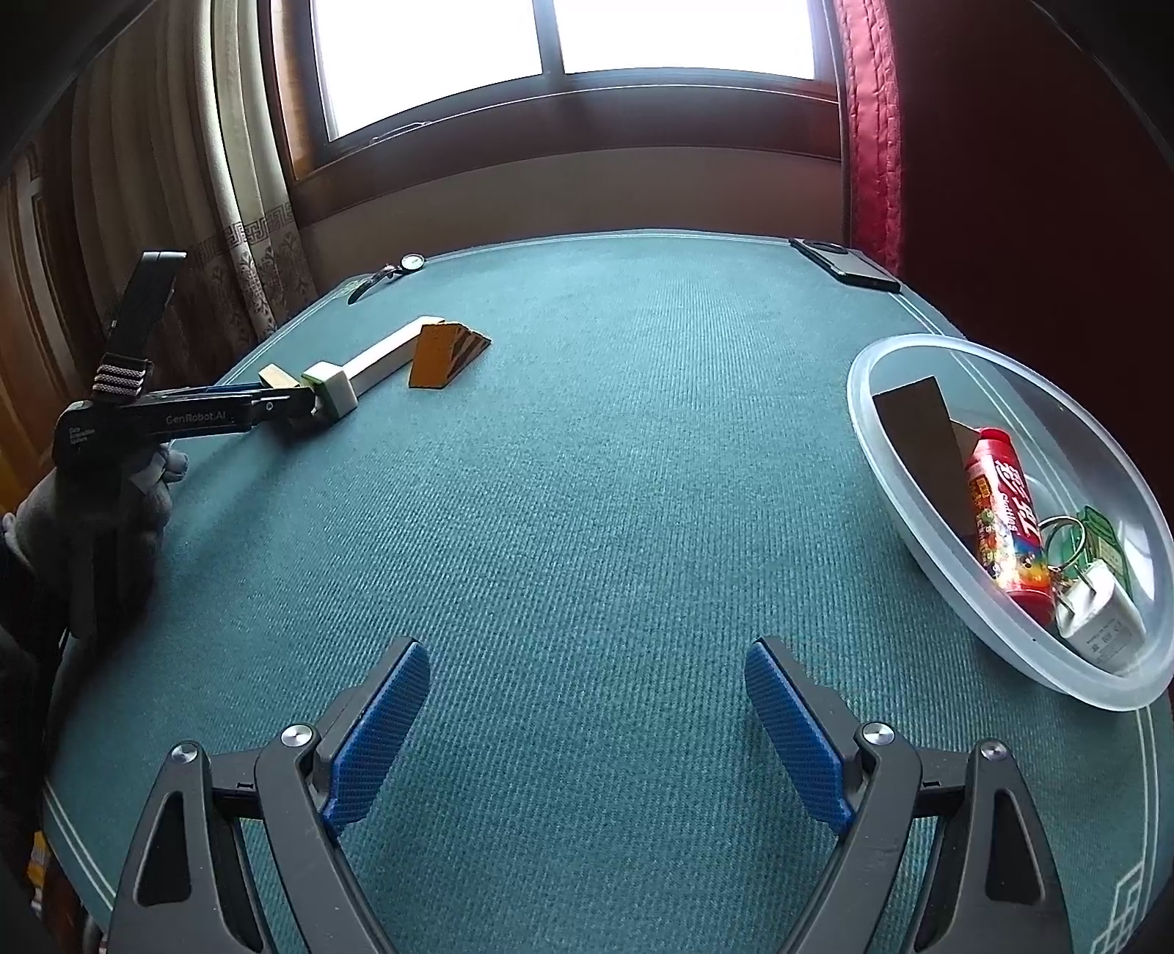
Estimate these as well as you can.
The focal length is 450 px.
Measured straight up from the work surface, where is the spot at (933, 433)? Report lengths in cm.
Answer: around 4.3 cm
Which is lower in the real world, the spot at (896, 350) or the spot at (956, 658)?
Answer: the spot at (956, 658)
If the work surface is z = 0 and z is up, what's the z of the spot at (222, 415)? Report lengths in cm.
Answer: around 5.5 cm
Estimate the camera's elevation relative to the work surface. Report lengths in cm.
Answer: around 12.7 cm
